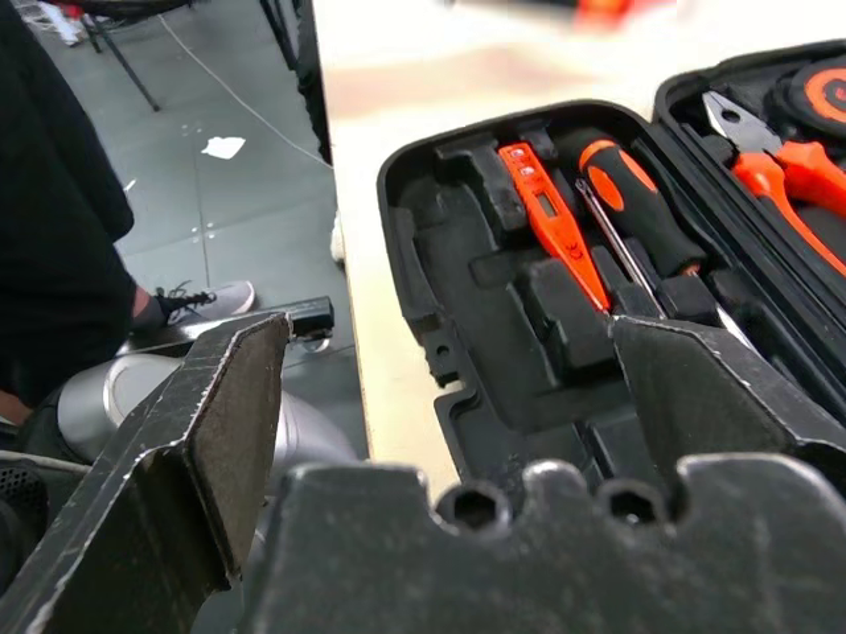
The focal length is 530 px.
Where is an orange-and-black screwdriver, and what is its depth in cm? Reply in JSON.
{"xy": [553, 223], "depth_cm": 23.4}
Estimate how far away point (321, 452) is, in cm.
49.6
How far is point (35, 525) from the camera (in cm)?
28.1
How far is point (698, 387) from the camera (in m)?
0.07
